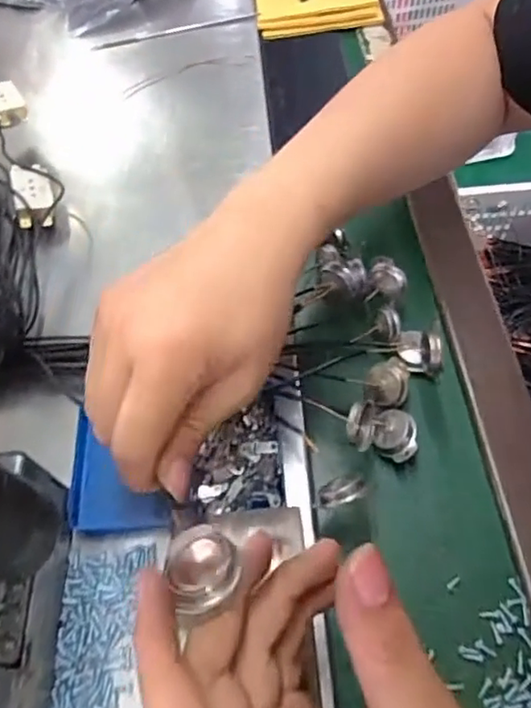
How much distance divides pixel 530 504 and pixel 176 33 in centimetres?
49.4

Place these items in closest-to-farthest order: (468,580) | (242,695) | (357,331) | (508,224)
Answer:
(242,695) < (468,580) < (357,331) < (508,224)

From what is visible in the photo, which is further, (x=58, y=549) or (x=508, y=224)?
(x=508, y=224)

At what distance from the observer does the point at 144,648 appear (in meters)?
0.20

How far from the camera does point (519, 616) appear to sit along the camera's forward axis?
339 millimetres

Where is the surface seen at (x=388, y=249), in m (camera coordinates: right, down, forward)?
(0.091, -0.084, 0.436)

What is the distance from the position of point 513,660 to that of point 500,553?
4.6cm

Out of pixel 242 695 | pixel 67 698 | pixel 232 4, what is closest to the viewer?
pixel 242 695

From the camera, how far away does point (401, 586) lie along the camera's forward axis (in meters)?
0.35

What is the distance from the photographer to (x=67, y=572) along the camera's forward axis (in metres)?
0.34

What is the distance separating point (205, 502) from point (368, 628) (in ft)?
0.52

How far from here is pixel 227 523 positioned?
0.32 m

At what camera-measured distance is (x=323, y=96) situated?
0.53 metres

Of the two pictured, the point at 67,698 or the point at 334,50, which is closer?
the point at 67,698

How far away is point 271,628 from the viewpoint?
24.0 centimetres

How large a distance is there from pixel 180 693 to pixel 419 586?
186 millimetres

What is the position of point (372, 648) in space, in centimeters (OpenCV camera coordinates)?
(3.0, 7.9, 19.9)

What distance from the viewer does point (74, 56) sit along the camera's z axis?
22.29 inches

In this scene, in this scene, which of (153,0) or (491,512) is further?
(153,0)

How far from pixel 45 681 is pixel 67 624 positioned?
0.89 inches

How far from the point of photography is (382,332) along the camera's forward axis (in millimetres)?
391

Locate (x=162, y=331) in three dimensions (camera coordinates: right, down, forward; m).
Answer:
(-0.041, -0.013, 0.235)

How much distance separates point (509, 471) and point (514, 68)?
23.2cm
